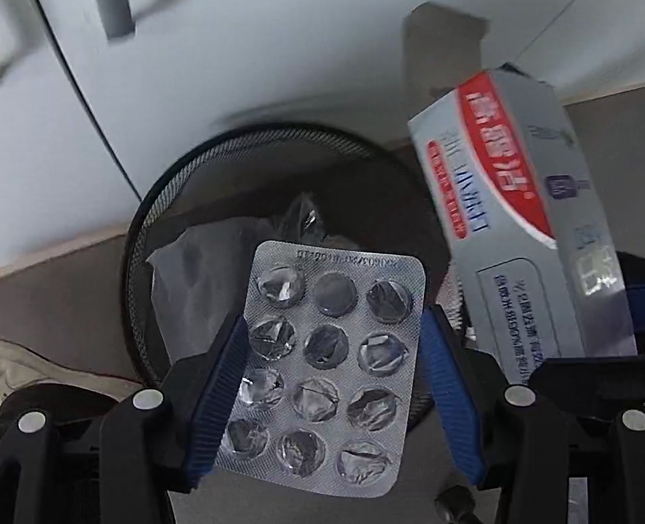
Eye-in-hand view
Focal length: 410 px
**Of the spot at x=160, y=53 and the spot at x=246, y=141, which one is farther from the camera?**
The spot at x=246, y=141 is farther.

**The spot at x=271, y=278 and the spot at x=274, y=460: which is further from the camera?**
The spot at x=271, y=278 is the farther one.

**If I'm looking through this camera, how far away is the spot at x=361, y=167?**
Its depth is about 35.0cm.

**What's the camera's distance to the spot at x=159, y=434?**
Its depth is about 7.1cm.

